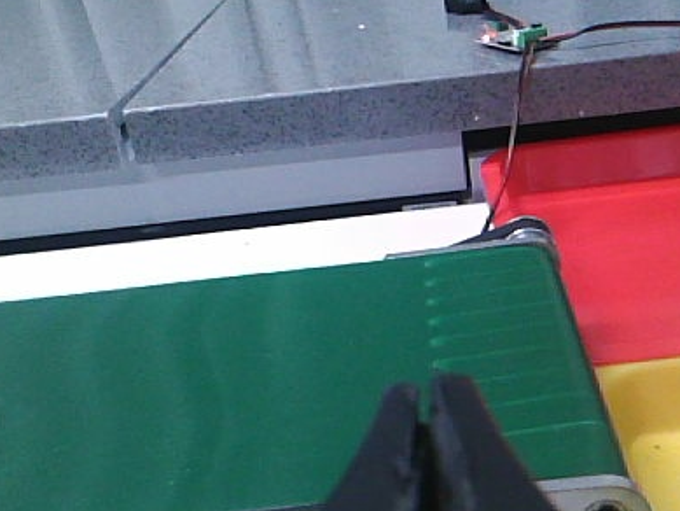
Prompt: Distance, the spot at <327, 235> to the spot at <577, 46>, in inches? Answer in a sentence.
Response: From the spot at <327, 235> to the spot at <577, 46> it is 8.4 inches.

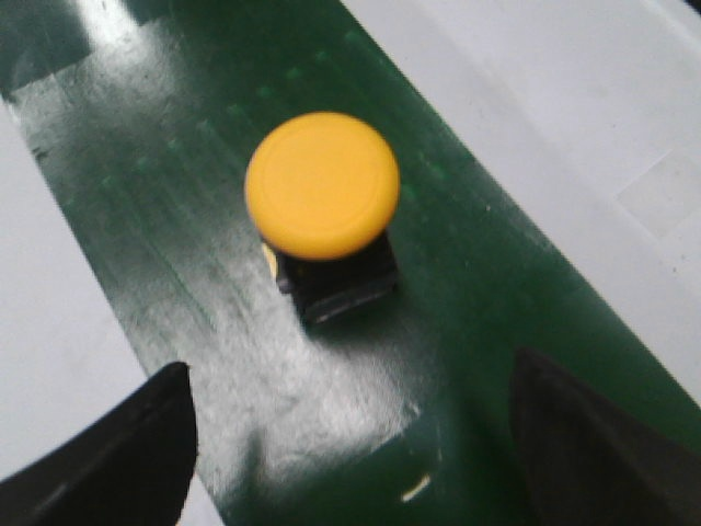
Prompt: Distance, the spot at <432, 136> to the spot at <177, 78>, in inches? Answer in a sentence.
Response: From the spot at <432, 136> to the spot at <177, 78> it is 4.4 inches.

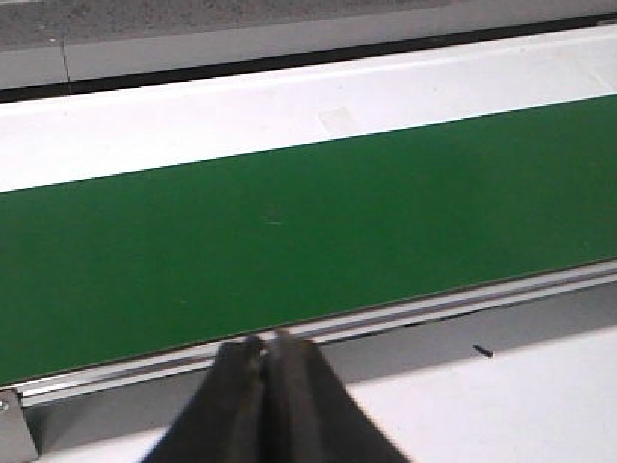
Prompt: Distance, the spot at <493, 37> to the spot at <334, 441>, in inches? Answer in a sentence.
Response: From the spot at <493, 37> to the spot at <334, 441> it is 29.0 inches.

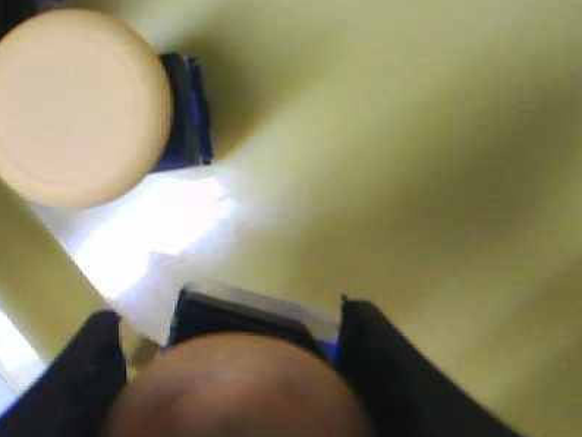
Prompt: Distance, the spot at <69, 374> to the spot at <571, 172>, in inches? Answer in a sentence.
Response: From the spot at <69, 374> to the spot at <571, 172> it is 6.5 inches.

